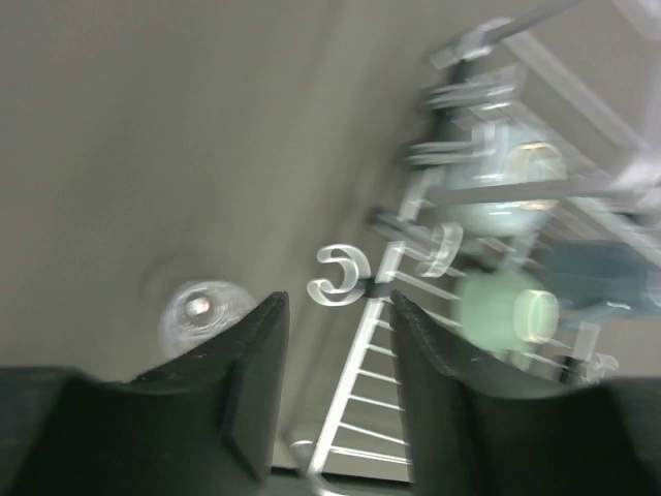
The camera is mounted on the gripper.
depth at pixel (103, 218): 0.305 metres.
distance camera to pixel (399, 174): 0.417 metres.
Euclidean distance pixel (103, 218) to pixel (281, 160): 0.151 metres.
